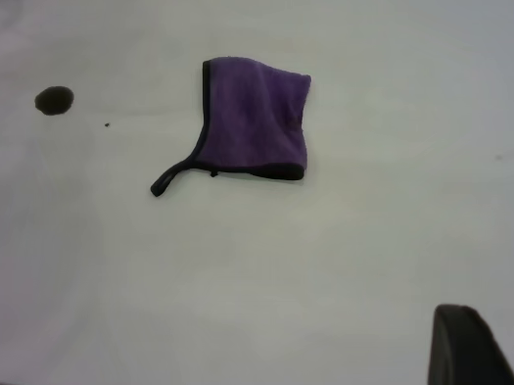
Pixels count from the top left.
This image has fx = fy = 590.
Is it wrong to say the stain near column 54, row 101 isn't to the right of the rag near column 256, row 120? no
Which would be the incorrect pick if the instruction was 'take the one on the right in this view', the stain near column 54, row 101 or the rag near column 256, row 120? the stain
